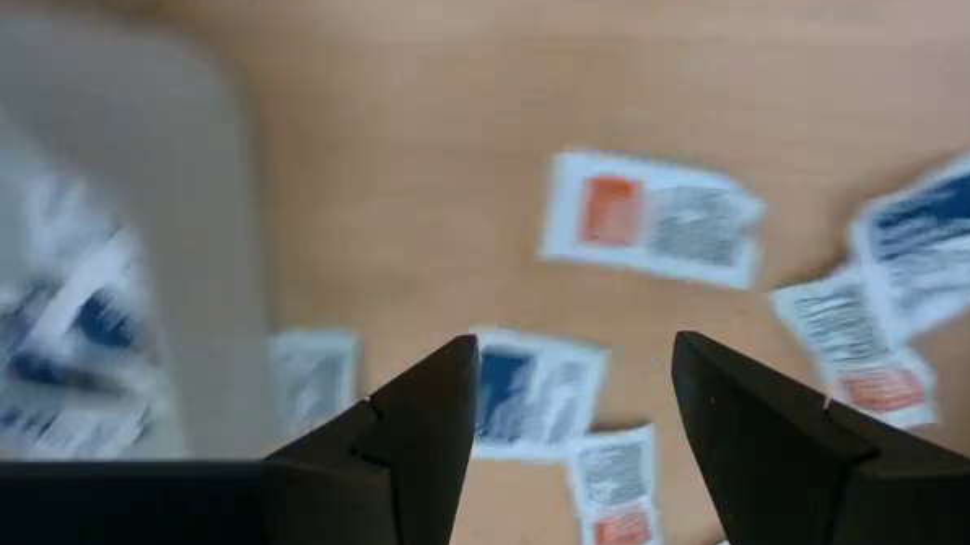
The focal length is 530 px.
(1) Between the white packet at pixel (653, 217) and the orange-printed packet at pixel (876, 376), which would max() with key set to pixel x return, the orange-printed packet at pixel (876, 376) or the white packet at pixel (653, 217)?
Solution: the orange-printed packet
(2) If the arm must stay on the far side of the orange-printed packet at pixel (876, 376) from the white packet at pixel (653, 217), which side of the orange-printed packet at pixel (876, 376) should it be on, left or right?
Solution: right
